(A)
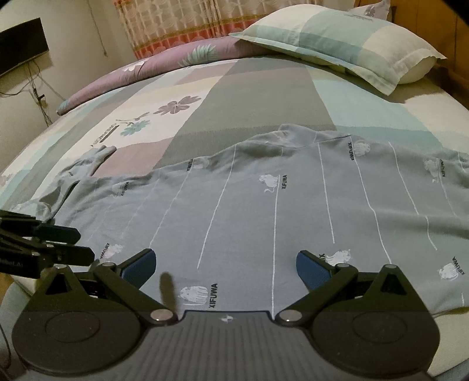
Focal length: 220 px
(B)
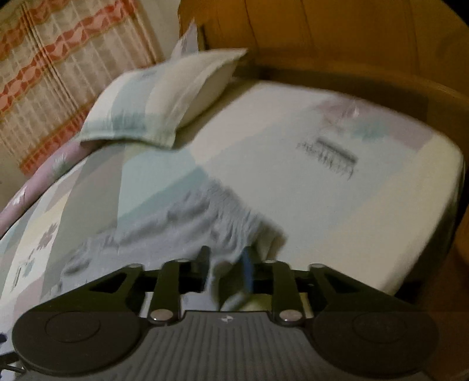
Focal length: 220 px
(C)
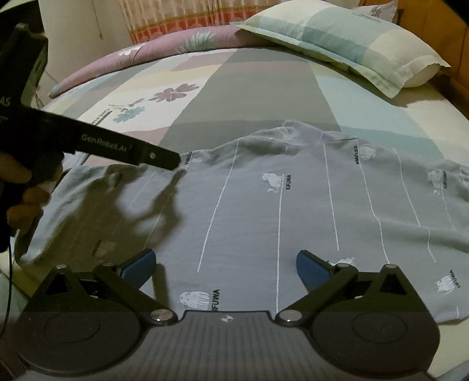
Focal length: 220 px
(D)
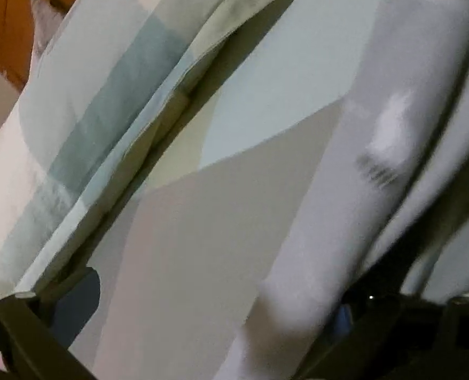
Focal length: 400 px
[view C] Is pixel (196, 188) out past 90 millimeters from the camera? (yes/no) yes
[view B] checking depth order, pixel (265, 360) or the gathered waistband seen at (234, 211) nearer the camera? pixel (265, 360)
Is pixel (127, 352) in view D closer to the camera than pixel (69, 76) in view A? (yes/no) yes
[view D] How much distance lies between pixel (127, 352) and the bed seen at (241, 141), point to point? 193 millimeters
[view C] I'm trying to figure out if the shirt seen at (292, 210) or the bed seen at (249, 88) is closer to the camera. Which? the shirt
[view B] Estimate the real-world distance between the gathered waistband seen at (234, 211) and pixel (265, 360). 178 millimeters
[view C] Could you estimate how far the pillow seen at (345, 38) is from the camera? 360 millimeters
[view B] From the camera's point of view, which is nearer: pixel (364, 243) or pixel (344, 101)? pixel (364, 243)
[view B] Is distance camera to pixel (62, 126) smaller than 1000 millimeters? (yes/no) no
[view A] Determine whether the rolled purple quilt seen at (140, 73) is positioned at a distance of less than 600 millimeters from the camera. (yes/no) no
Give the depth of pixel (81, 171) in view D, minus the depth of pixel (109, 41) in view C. -1444 millimeters
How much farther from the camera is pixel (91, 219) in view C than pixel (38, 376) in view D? 137 millimeters
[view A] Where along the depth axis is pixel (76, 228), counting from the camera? 211 millimeters
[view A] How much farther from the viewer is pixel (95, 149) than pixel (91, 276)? 314 millimeters
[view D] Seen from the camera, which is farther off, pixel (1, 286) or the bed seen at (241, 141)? pixel (1, 286)
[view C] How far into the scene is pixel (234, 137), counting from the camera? 263 millimeters
